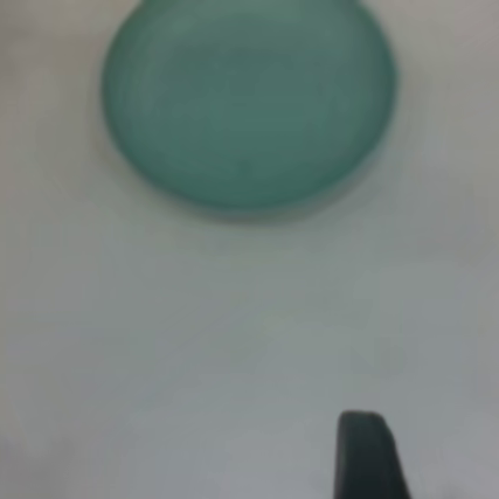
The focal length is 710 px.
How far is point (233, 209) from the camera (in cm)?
47.4
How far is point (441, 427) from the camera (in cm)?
42.1
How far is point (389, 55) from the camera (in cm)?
49.0
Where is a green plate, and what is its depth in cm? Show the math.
Position in the image: (250, 104)
Edges: (103, 106), (393, 106)
Apparent span = 393 - 103 = 290 px
Actual span ≈ 19.7 cm
Depth = focal length × actual span / apparent span = 710 × 19.7 / 290 = 48.2 cm
